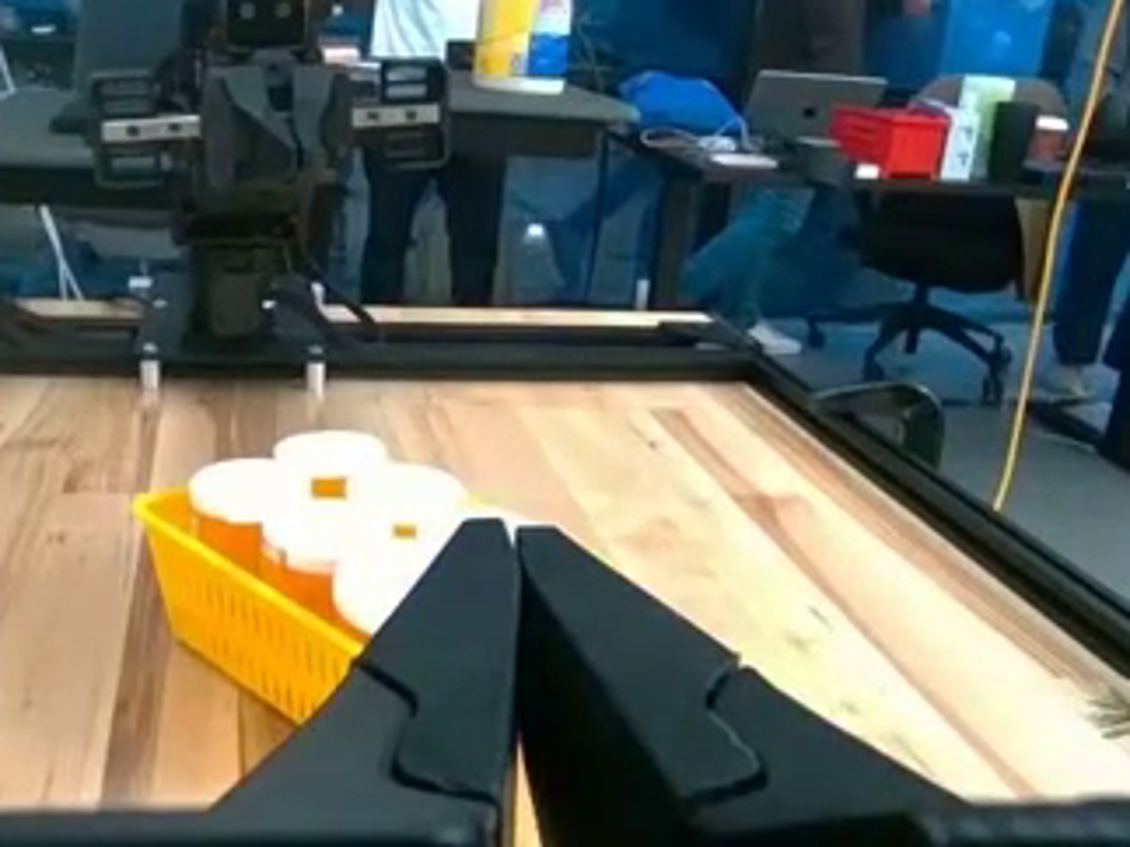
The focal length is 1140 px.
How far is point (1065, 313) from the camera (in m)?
3.269
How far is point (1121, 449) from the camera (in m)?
3.080
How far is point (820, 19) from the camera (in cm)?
303.9
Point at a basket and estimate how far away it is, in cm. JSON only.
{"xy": [893, 138], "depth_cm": 265.5}
